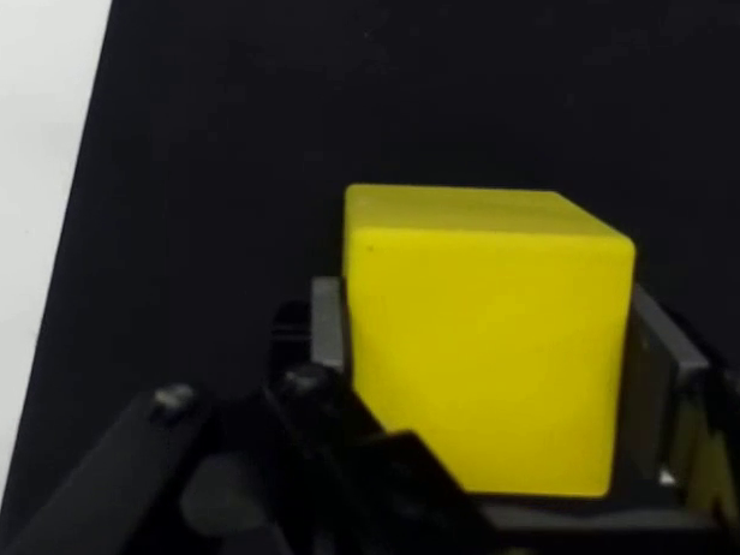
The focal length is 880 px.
Operator: Does the surface at (363, 112) fall at a range of less than 500mm from the camera? Answer yes or no.
Robot: yes
Operator: closer one? the surface at (65, 353) / the surface at (638, 365)
Answer in a sentence.
Robot: Between the surface at (65, 353) and the surface at (638, 365), the lens is nearest to the surface at (638, 365).
Operator: Relative to the camera, is the surface at (288, 440) nearer than the surface at (596, 34)? Answer yes or no.
Robot: yes
Operator: Depth reading at the surface at (106, 255)? No need to be exact. Tell me briefly.
Robot: The camera depth at the surface at (106, 255) is 212mm.
Operator: Report the point-to-point distance between the surface at (106, 255) and the surface at (288, 440). No need to be exact. Answer in a sentence.
Robot: The distance from the surface at (106, 255) to the surface at (288, 440) is 108mm.
Operator: what is distance of the surface at (669, 285) to the camera
No need to be exact. Use a full sentence.
Robot: The camera's distance to the surface at (669, 285) comes out to 217mm.
